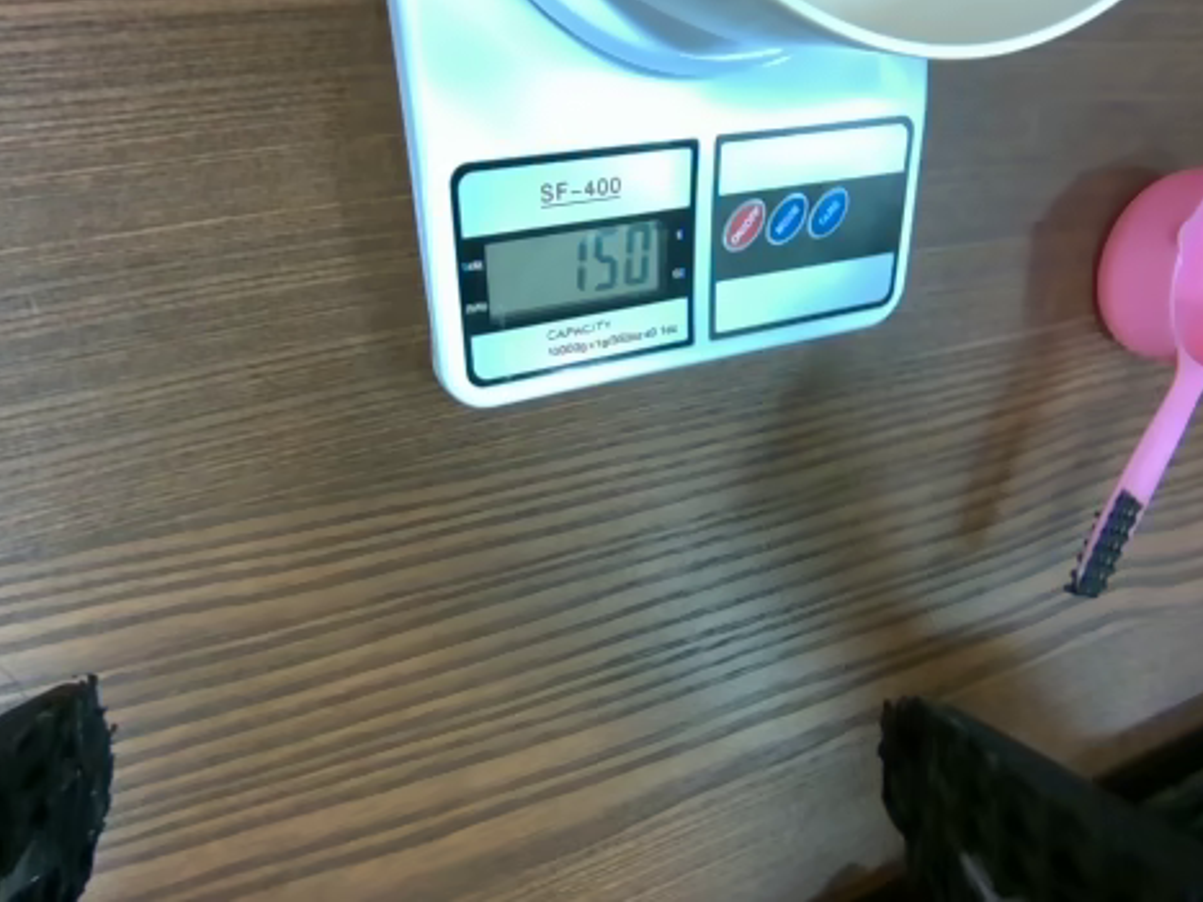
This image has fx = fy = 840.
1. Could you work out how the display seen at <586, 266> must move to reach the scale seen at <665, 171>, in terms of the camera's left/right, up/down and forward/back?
right by 0.020 meters, up by 0.024 meters, back by 0.001 meters
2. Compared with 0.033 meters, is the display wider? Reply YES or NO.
NO
